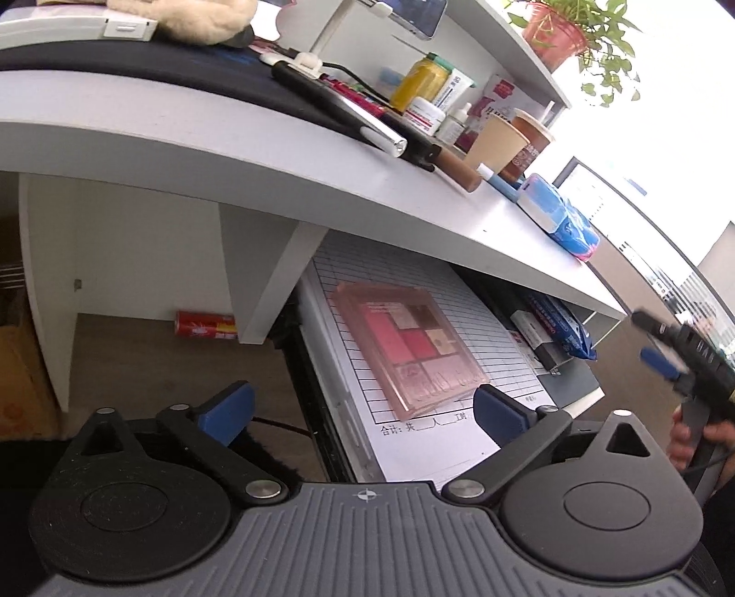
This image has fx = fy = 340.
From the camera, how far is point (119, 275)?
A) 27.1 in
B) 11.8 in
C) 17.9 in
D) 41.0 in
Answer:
A
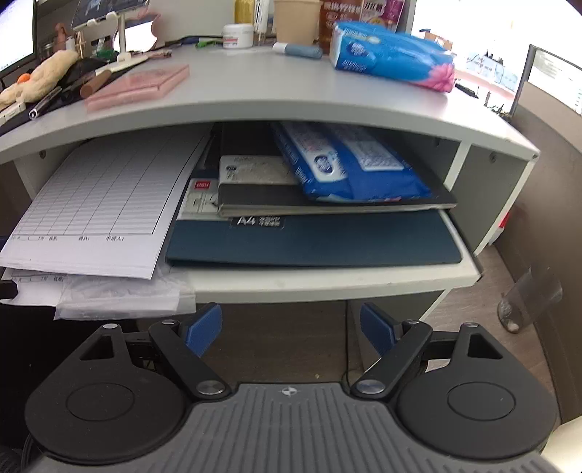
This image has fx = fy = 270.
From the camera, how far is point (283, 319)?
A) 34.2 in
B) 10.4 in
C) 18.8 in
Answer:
A
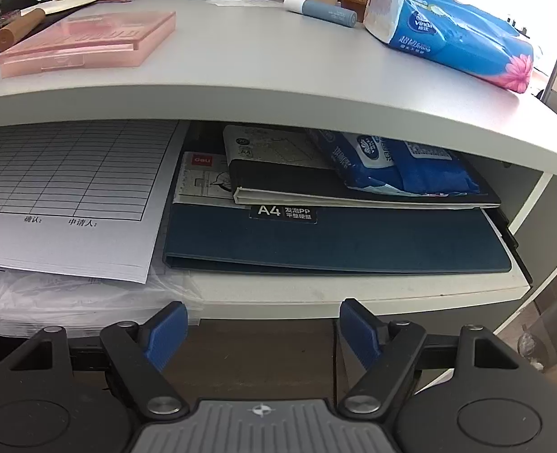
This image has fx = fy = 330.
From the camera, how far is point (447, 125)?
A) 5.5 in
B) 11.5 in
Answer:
A
